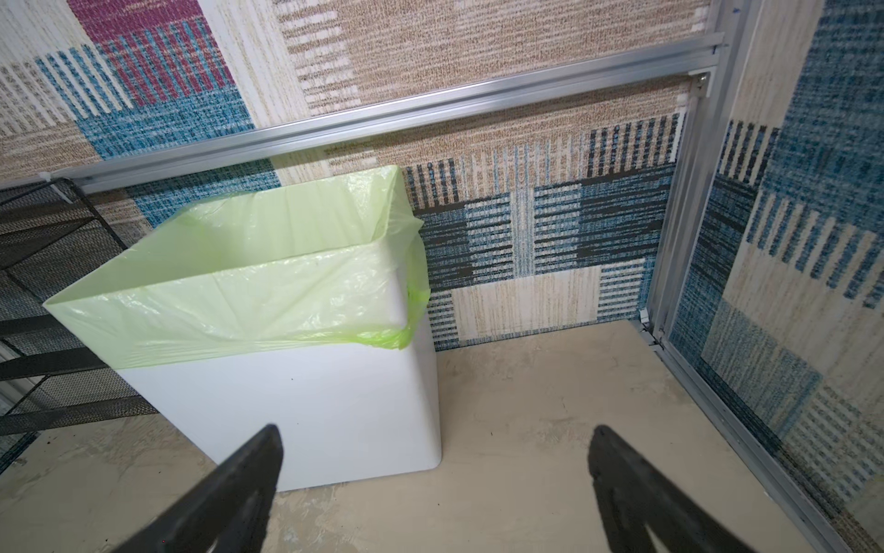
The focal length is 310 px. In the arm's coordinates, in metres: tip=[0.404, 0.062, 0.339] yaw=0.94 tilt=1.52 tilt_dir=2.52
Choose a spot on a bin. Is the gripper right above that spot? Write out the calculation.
Bin: at (287, 392)
Spot straight below the gripper: below the picture
Gap right in the picture ~ -0.171 m
Gap up in the picture ~ 0.156 m
Picture right, in the arm's axes = (cos(yaw), sin(yaw)) = (cos(0.94), sin(0.94)) = (0.590, 0.808)
Picture up, in the arm's axes = (-sin(yaw), cos(yaw)) = (-0.808, 0.590)
Move = gap right * picture right + gap up * picture up = -0.171 * (0.590, 0.808) + 0.156 * (-0.808, 0.590) = (-0.227, -0.046) m
New position = tip + move = (0.404, 0.062) + (-0.227, -0.046) = (0.177, 0.016) m
Length of the move = sqrt((-0.227)**2 + (-0.046)**2) = 0.232 m
Lined up (within 0.02 m)? 0.232 >= 0.02, so no
